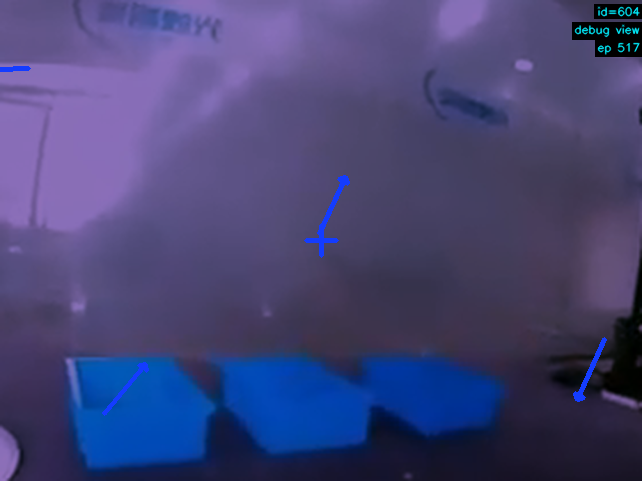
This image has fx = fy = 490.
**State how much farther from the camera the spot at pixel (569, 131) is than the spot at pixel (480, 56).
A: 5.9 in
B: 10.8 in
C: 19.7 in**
A: 5.9 in

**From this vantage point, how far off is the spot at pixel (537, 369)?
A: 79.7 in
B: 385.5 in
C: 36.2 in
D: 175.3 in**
C: 36.2 in

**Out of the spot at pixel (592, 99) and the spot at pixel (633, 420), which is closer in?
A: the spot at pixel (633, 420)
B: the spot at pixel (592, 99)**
A: the spot at pixel (633, 420)

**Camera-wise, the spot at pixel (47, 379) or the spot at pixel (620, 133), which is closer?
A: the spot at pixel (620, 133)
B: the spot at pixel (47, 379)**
B: the spot at pixel (47, 379)

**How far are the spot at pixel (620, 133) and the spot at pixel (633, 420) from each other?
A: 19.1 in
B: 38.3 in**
B: 38.3 in

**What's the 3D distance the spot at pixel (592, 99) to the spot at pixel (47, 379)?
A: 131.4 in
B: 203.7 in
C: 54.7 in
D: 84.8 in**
C: 54.7 in

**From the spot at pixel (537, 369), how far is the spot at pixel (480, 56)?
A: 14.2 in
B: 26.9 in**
B: 26.9 in

